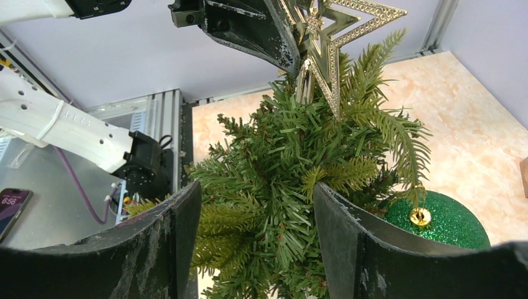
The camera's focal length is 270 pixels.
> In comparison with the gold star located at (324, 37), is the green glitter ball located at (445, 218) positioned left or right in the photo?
right
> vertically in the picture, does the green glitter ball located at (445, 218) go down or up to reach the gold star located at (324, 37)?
up
